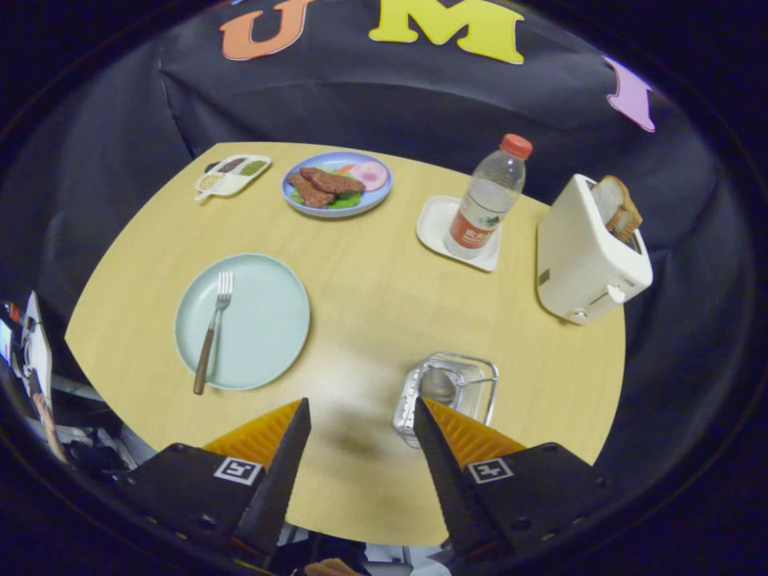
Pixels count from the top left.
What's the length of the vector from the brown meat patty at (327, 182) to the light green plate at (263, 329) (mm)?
291

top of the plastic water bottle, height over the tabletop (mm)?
216

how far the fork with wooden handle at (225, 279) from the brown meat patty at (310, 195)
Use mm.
207

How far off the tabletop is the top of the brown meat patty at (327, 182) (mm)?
38

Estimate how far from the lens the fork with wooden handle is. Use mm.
339

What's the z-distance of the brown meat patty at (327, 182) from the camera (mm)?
400

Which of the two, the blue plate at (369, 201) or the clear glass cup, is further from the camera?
blue plate

